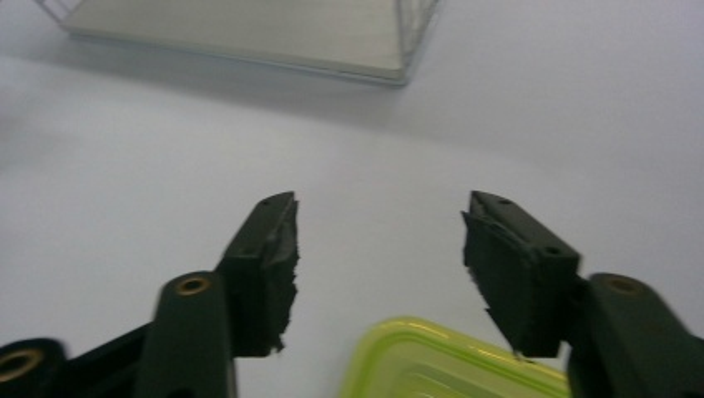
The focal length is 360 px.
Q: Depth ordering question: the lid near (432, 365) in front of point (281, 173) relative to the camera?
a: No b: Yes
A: b
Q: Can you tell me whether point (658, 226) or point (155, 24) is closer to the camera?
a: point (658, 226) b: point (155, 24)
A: a
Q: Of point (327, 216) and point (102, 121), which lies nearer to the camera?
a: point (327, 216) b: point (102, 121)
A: a
